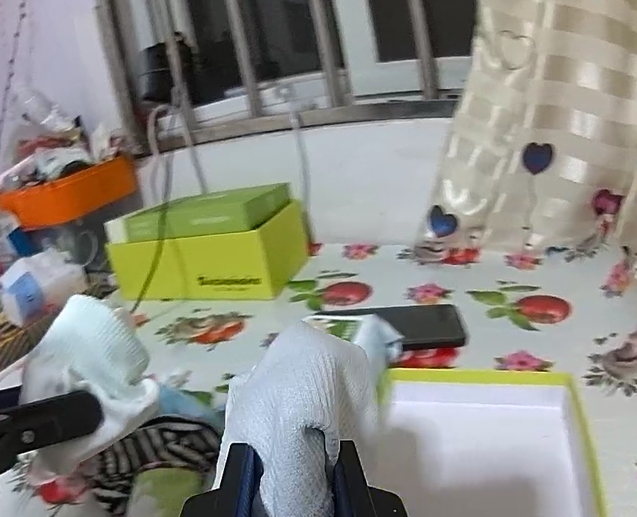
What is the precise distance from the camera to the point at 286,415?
0.368 feet

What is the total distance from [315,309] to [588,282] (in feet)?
1.12

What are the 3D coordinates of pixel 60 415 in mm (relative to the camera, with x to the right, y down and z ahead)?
(-102, 58, 148)

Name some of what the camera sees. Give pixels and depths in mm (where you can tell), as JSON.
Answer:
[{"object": "tray", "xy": [581, 427], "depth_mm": 260}, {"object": "phone", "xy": [413, 325]}]

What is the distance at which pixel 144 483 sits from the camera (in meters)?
0.26

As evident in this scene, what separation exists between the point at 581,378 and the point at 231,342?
36.9 centimetres

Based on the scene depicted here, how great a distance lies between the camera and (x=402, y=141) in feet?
2.04

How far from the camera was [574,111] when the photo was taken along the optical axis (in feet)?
1.46

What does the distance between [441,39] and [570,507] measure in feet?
2.02

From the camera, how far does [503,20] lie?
47.2 cm

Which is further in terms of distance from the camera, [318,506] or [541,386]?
[541,386]

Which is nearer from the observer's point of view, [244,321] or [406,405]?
[406,405]

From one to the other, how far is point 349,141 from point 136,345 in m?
0.53

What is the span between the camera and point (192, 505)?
85 millimetres

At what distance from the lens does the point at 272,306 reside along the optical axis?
22.19 inches

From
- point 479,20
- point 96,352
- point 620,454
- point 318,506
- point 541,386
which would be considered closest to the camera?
point 318,506

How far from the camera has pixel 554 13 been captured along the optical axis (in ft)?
1.29

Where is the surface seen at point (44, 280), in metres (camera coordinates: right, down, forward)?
(-0.450, 0.020, 0.644)
